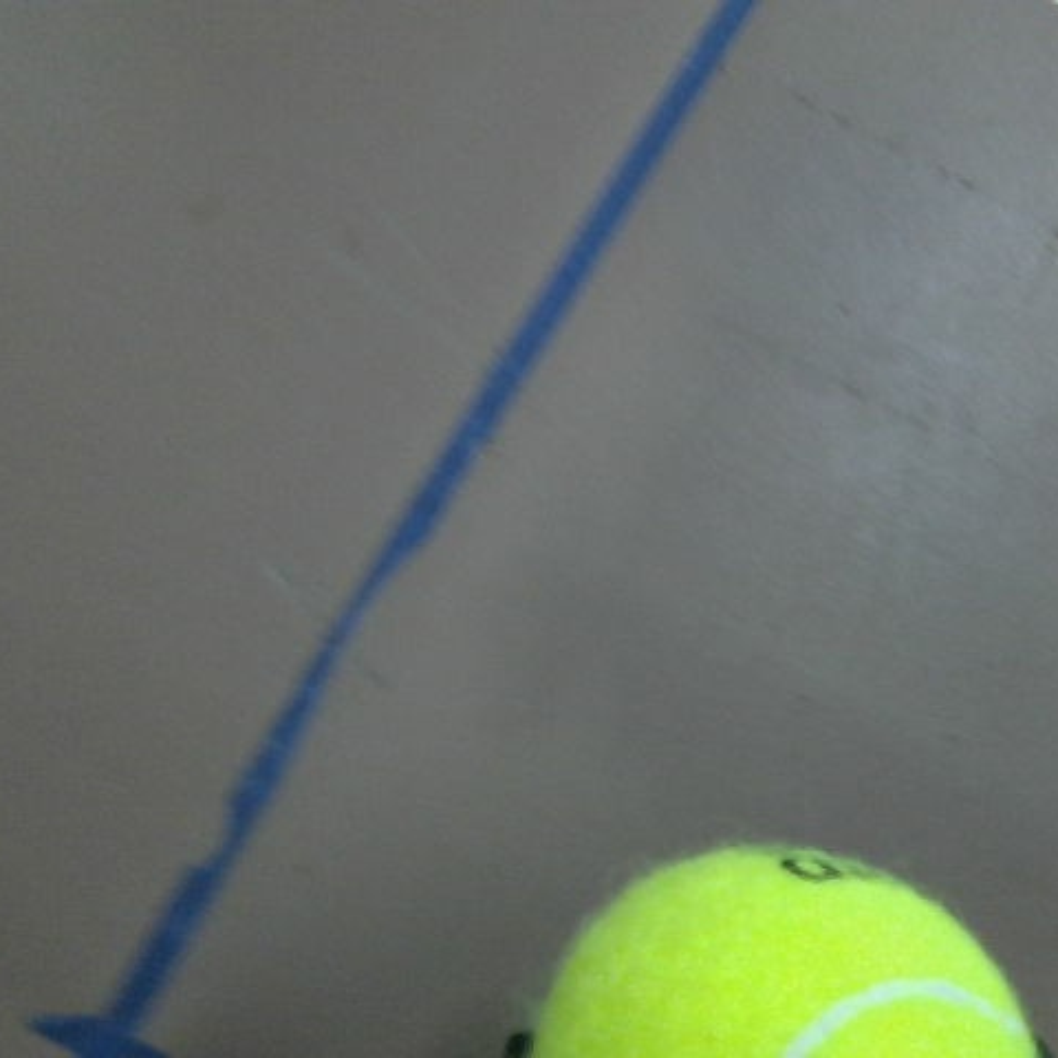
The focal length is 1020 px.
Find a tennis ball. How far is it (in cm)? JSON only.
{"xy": [697, 957], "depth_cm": 13.3}
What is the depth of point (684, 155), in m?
0.314
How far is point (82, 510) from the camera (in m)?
0.278
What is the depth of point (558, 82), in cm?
31.7
